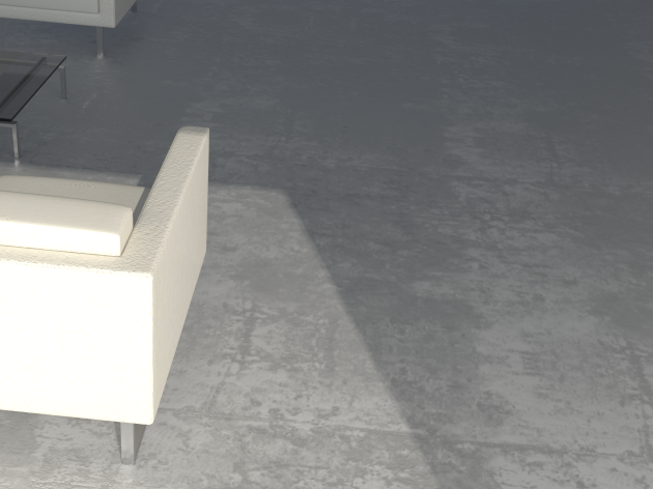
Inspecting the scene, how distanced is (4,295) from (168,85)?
8.37 ft

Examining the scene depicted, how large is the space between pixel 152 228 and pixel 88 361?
1.12 ft

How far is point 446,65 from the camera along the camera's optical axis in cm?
501

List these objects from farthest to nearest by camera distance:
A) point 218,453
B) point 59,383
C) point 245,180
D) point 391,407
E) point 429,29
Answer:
point 429,29 > point 245,180 > point 391,407 > point 218,453 > point 59,383

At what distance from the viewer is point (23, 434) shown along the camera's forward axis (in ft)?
7.87

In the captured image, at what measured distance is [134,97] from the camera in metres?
4.29

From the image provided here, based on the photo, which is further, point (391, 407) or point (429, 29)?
point (429, 29)

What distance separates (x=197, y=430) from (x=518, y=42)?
3.74 metres

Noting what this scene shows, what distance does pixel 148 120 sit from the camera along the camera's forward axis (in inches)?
161

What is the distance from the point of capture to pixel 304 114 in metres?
4.29

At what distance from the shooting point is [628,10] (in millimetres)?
6223

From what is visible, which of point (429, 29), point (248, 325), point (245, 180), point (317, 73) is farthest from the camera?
point (429, 29)

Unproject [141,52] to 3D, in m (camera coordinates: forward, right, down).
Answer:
(4.81, -0.98, -1.02)

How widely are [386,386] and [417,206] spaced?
3.62 feet

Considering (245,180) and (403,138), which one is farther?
(403,138)

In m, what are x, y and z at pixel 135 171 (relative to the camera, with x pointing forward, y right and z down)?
(3.67, -0.77, -0.29)

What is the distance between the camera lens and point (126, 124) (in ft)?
13.2

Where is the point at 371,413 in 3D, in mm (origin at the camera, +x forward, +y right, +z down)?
(2582, 124, 468)

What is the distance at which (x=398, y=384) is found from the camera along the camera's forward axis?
2696 mm

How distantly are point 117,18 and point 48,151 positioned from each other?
47.5 inches

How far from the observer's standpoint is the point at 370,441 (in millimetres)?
2488

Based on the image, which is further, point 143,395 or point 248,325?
point 248,325

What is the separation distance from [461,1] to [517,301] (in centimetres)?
351
